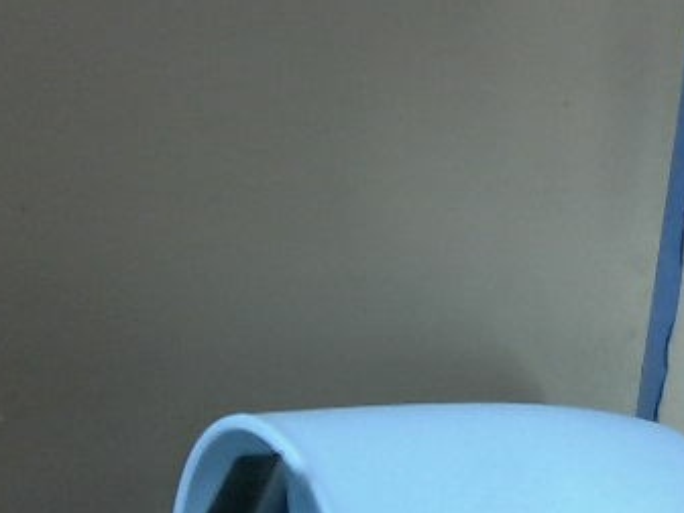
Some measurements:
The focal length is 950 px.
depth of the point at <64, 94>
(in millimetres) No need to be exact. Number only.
178
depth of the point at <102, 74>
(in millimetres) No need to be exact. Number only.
180
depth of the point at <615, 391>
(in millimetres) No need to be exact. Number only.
247
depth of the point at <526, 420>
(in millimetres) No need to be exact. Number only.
192
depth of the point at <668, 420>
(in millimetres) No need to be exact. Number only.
258
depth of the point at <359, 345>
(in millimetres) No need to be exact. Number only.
213
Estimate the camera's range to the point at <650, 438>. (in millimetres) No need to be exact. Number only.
204
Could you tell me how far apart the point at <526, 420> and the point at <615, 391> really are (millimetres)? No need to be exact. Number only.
66
